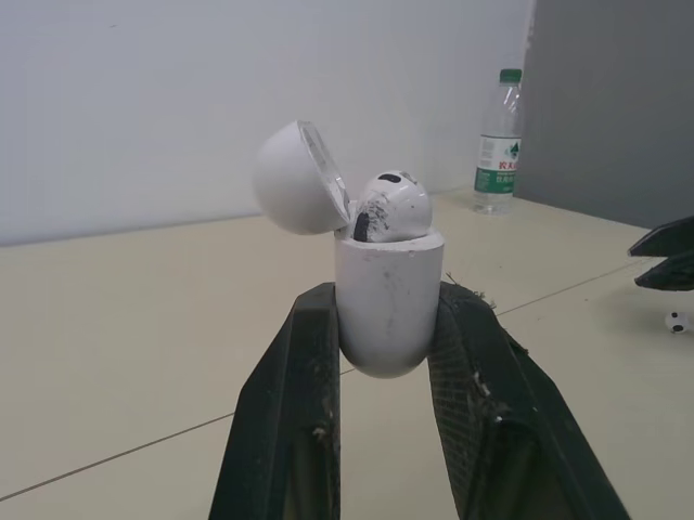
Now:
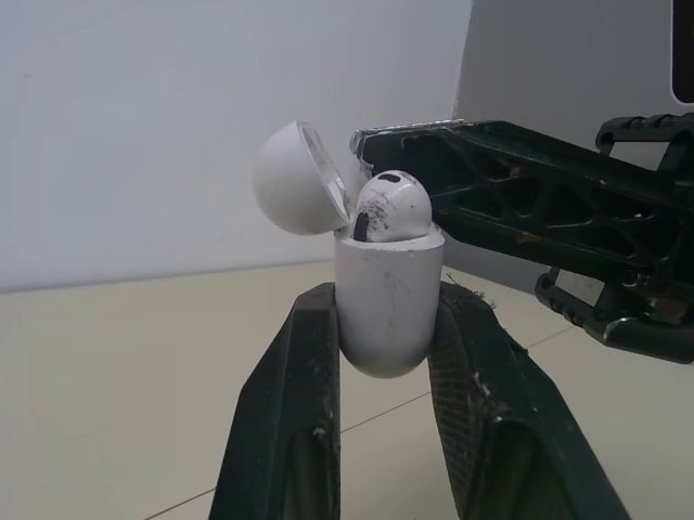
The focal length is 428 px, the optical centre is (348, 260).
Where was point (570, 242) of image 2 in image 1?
moved
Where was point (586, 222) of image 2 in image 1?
moved
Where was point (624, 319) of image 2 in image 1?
moved
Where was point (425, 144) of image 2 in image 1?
moved
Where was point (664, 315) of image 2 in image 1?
moved
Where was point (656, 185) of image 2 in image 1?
moved
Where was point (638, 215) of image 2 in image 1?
moved
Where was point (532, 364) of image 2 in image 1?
on the gripper
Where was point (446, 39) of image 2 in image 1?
out of view
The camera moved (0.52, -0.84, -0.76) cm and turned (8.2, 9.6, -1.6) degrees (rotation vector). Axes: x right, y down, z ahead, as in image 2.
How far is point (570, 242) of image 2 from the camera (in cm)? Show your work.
Match in image 1: it moved, so can't triangulate
Depth ≈ 9.2 cm
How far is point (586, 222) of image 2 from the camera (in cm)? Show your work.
Match in image 1: it moved, so can't triangulate
Depth ≈ 9.0 cm
